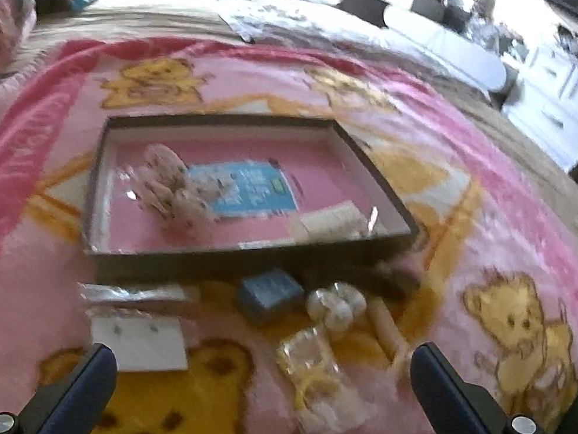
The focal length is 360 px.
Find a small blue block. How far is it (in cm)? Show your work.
Position in the image: (269, 295)
Edges: (240, 309), (296, 281)
Apparent size = sqrt((296 - 240)^2 + (309 - 281)^2) = 63 px
Real size ≈ 4.8 cm
Distance from the camera = focal length * real size / apparent size = 360 * 4.8 / 63 = 27.4 cm
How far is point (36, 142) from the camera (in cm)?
40.2
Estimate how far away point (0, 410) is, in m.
0.18
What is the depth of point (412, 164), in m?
0.51
